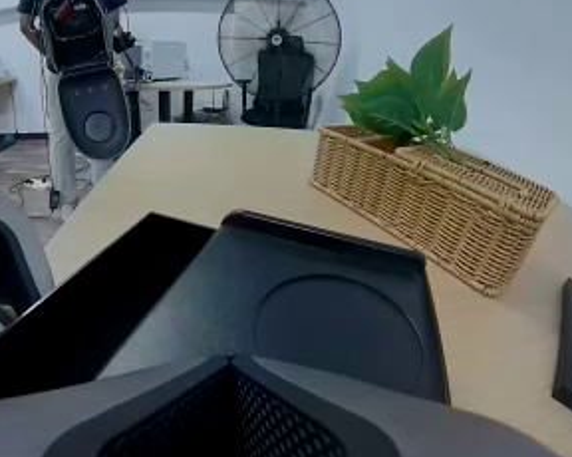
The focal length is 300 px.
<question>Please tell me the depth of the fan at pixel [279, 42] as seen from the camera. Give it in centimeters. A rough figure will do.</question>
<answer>219 cm</answer>
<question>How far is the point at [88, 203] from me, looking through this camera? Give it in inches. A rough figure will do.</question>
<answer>13 in</answer>
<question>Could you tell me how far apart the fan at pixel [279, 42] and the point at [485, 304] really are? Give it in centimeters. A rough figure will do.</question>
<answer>248 cm</answer>
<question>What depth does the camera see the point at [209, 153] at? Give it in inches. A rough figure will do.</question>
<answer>22 in</answer>
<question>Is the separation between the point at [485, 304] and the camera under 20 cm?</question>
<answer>Nope</answer>
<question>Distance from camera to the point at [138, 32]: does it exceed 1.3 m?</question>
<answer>Yep</answer>
